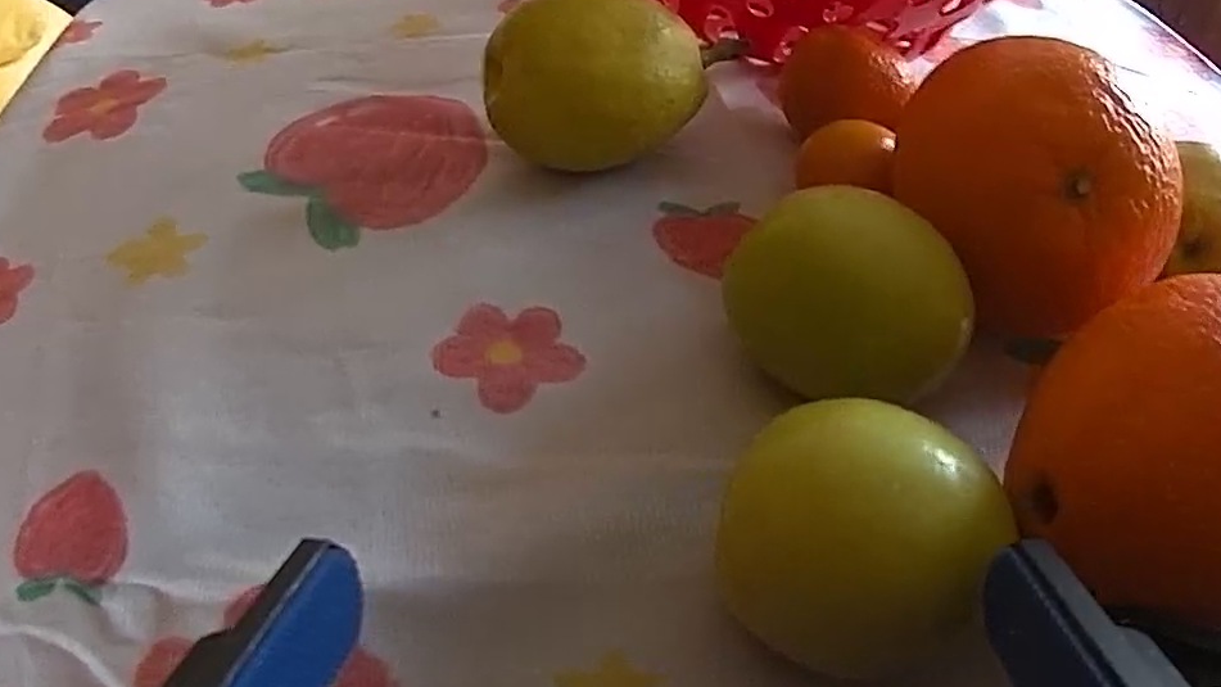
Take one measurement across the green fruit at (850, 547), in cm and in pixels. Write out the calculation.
Real size ≈ 4.8 cm
Opposite edges: (787, 661), (923, 416)
Apparent size = √((923 − 787)² + (661 − 416)²) = 280 px
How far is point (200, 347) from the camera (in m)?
0.179
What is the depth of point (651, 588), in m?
0.152
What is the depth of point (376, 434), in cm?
16.9
